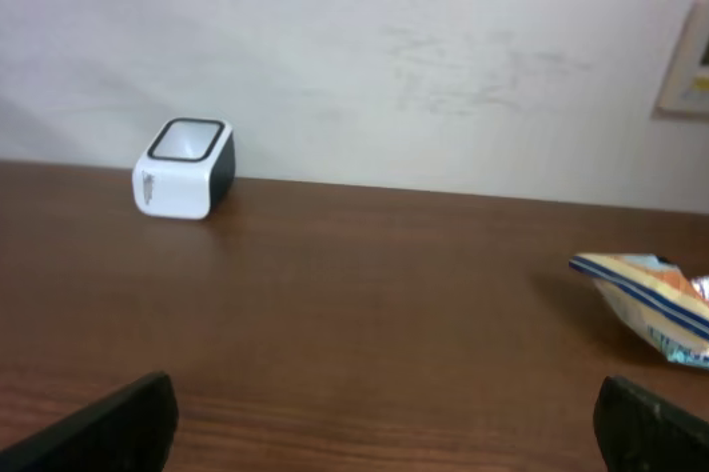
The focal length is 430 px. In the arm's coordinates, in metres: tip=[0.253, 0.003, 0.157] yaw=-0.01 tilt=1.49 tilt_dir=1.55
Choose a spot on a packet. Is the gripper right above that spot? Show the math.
Packet: at (694, 327)
Spot straight below the gripper: below the image
Gap right in the image: about 0.213 m
Gap up in the image: about 0.157 m
Image right, in the arm's axes = (cos(yaw), sin(yaw)) = (cos(-0.01), sin(-0.01)) = (1.000, -0.010)
Image up, in the arm's axes = (-sin(yaw), cos(yaw)) = (0.010, 1.000)
Move = gap right * image right + gap up * image up = 0.213 * (1.000, -0.010) + 0.157 * (0.010, 1.000) = (0.215, 0.155) m
Goal = tip + move = (0.253, 0.003) + (0.215, 0.155) = (0.468, 0.158) m
Length of the move = sqrt(0.215^2 + 0.155^2) = 0.265 m
Lined up (within 0.02 m)? 0.265 >= 0.02, so no
